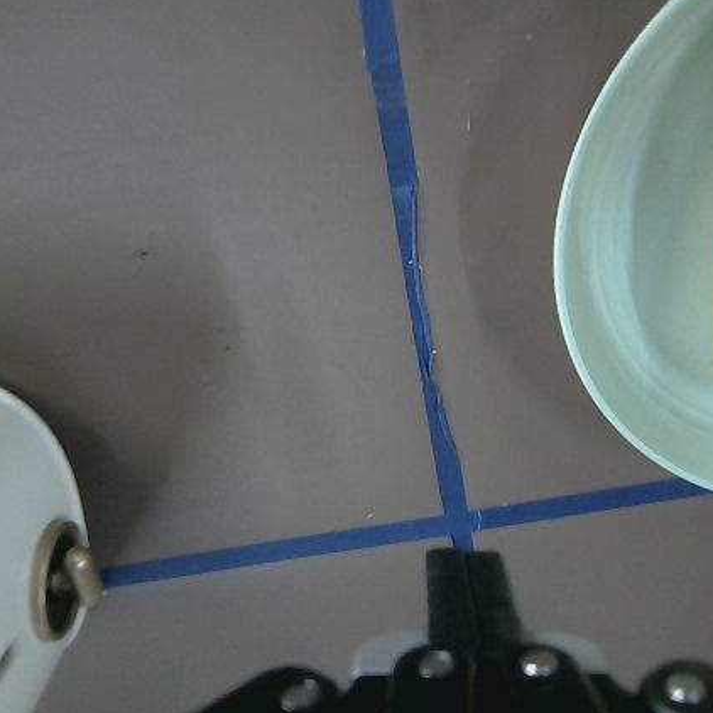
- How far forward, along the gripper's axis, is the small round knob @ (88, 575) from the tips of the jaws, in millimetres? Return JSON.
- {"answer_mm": 93}
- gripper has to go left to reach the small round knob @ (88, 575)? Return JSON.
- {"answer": true}
